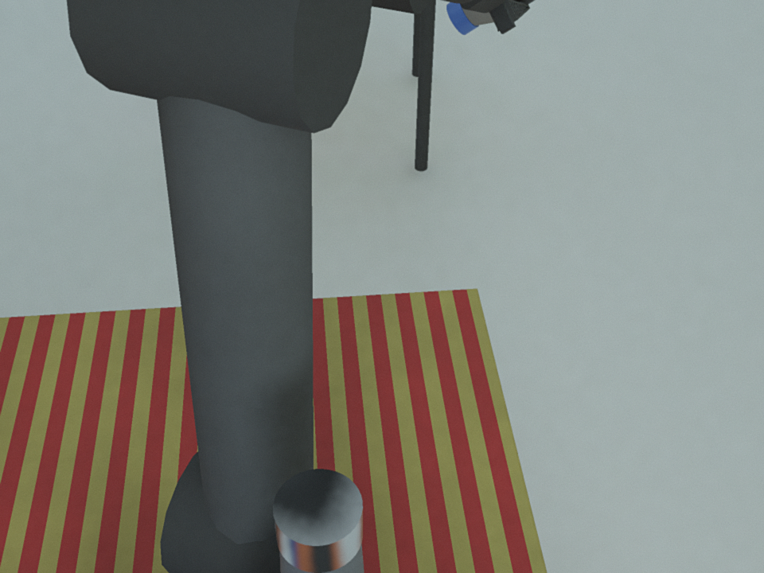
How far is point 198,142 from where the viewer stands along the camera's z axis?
1.012 feet

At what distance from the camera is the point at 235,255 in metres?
0.335

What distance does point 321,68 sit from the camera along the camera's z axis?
0.962ft

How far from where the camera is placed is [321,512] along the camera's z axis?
31.1 cm

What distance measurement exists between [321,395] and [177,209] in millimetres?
417

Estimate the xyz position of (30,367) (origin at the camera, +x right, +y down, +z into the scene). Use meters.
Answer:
(-0.283, 0.065, 0.755)

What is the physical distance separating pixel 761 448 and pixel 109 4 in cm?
141.4

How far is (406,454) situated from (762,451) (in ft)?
3.201

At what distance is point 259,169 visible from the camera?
31.6 centimetres

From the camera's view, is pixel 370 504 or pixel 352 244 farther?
pixel 352 244

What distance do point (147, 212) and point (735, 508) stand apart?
1210 mm

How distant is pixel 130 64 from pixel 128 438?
465mm

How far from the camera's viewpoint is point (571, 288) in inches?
68.31

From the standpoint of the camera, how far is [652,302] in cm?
171.1

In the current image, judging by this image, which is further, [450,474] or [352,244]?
[352,244]

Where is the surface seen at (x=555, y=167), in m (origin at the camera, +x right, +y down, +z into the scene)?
(0.372, -0.255, 2.007)

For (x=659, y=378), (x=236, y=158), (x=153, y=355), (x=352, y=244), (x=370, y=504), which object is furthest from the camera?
(x=352, y=244)

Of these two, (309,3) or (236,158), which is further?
(236,158)

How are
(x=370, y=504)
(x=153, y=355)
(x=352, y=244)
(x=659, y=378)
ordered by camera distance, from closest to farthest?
(x=370, y=504) < (x=153, y=355) < (x=659, y=378) < (x=352, y=244)

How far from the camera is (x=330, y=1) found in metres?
0.287

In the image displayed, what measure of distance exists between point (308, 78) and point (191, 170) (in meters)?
0.059

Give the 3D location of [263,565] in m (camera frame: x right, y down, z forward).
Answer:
(-0.056, 0.130, 0.437)

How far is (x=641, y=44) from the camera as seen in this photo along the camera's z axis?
238.9cm
